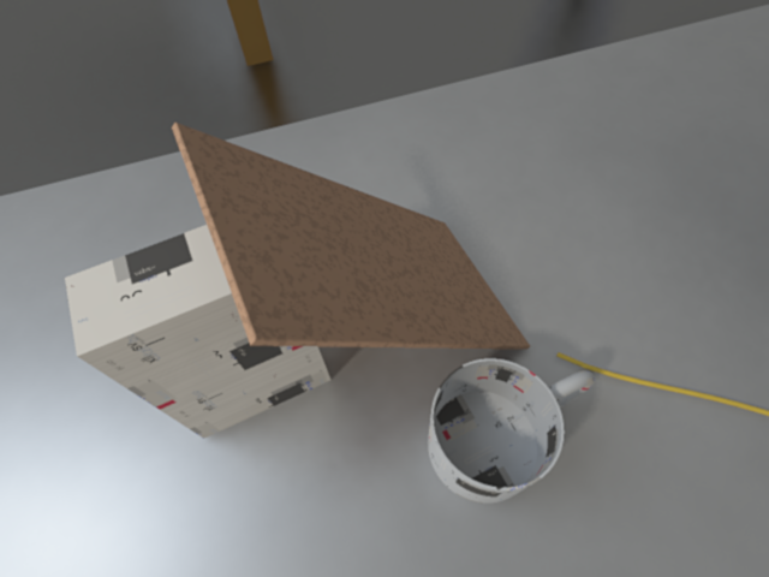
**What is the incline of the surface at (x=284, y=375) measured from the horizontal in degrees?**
90°.

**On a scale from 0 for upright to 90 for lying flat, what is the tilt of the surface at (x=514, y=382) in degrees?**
1°.

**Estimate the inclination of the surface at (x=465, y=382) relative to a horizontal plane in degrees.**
89°.

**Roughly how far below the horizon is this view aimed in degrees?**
60°.

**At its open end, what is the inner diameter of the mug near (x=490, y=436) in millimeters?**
73 mm.

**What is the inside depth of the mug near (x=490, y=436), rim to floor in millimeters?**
57 mm.

